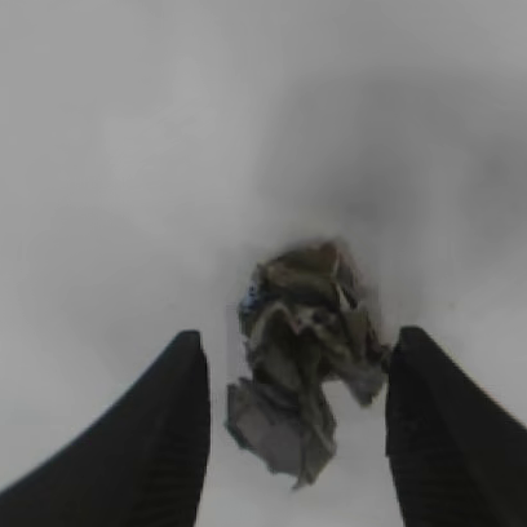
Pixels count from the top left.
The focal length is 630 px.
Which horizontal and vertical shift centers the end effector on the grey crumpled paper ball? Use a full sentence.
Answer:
To aim the arm at the grey crumpled paper ball, jog it 0.1 centimetres right and 0.1 centimetres down.
